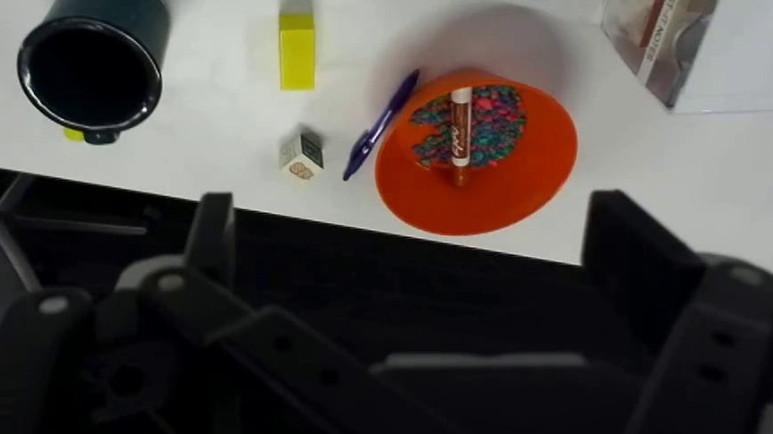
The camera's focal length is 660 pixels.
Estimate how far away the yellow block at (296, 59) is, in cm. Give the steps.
True size ≈ 6.4 cm
Edge pixels: (296, 14), (296, 89)
Size in pixels = 89 - 14 = 75 px
Depth = focal length · true size / size in pixels = 660 · 6.4 / 75 = 56.3 cm
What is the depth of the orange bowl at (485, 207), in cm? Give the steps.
True size ≈ 16.3 cm
Edge pixels: (389, 129), (561, 187)
Size in pixels = √((561 - 389)² + (187 - 129)²) = 182 px
Depth = focal length · true size / size in pixels = 660 · 16.3 / 182 = 59.1 cm
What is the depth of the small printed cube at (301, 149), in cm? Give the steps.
True size ≈ 4.4 cm
Edge pixels: (301, 133), (301, 179)
Size in pixels = 179 - 133 = 46 px
Depth = focal length · true size / size in pixels = 660 · 4.4 / 46 = 63.1 cm
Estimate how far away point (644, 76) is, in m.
0.486
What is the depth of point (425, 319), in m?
1.933
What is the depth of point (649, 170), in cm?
66.9
